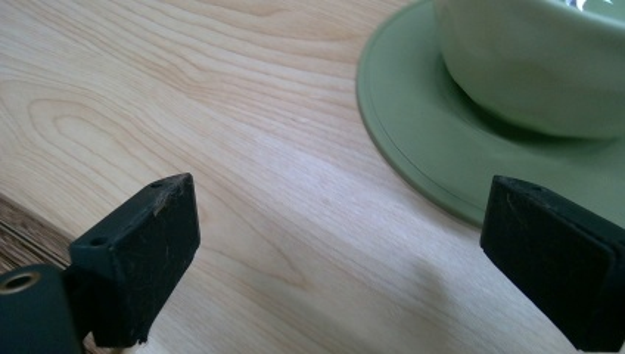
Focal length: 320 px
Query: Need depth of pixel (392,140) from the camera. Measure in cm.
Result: 13.9
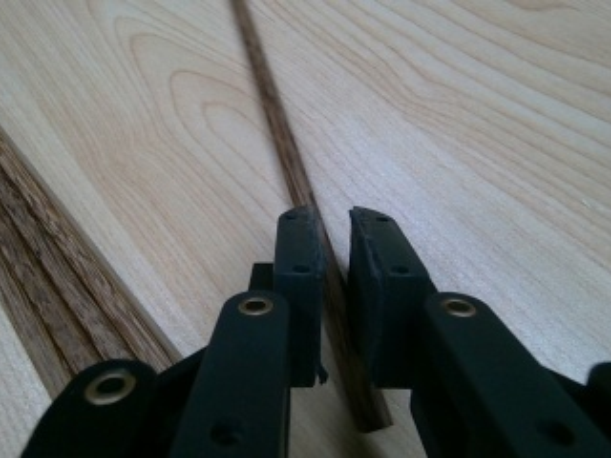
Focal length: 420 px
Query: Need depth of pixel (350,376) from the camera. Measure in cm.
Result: 9.9
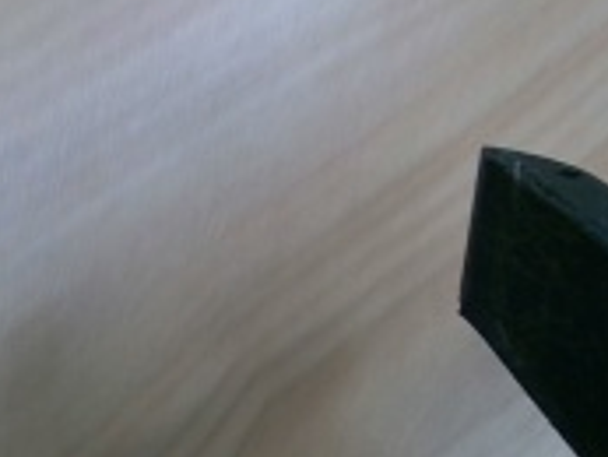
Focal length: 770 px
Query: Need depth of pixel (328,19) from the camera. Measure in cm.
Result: 15.0
